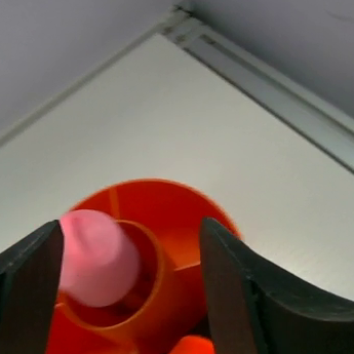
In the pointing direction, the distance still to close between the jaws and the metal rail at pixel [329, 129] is 19 cm.
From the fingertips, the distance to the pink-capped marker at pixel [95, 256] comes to 5 cm.
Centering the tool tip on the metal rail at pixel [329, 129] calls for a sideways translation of 17 cm to the right.
